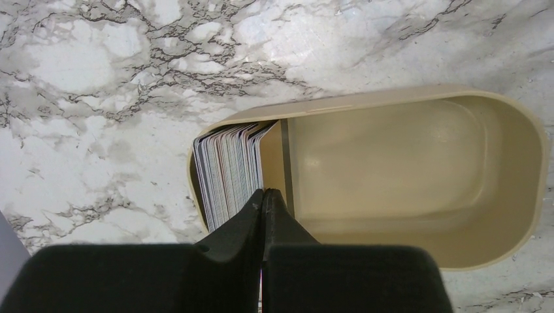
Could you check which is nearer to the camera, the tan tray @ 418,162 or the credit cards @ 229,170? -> the credit cards
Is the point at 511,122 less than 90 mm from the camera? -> no
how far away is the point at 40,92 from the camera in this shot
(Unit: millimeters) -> about 241 mm
